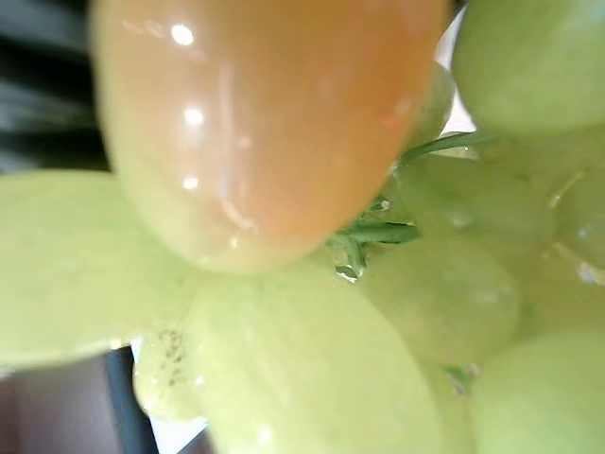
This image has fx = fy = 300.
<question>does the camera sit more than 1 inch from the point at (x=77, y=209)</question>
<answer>yes</answer>
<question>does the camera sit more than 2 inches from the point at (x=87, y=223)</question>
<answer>yes</answer>
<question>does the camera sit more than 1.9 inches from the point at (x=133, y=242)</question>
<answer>yes</answer>
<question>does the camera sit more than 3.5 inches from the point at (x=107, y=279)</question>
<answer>no</answer>
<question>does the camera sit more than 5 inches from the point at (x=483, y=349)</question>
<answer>no</answer>
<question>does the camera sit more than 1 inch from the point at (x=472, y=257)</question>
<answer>yes</answer>
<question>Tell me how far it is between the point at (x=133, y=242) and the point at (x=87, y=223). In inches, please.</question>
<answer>About 0.4 inches apart.</answer>
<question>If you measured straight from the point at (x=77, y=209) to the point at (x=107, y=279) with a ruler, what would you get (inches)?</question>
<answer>roughly 0.7 inches</answer>
